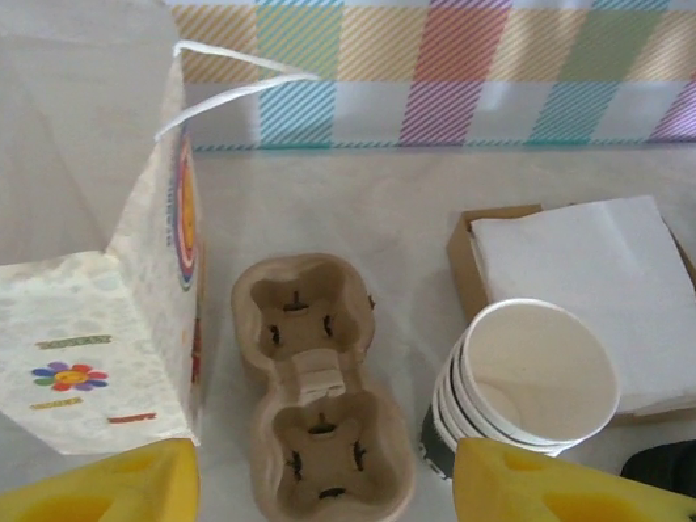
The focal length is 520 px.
> nearer the camera? point (304, 32) or point (180, 415)
Return JSON.
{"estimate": "point (180, 415)"}
> Okay, point (4, 400) versus the pulp cup carrier at pixel (316, 388): which one's closer to the camera? Return JSON.
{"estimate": "point (4, 400)"}
> Could you estimate how much farther point (29, 172) is from the camera than point (117, 312), in inches? Return JSON.
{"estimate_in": 4.9}
> Need the closer of point (414, 411) and point (58, 426) to the camera. Return JSON.
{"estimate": "point (58, 426)"}
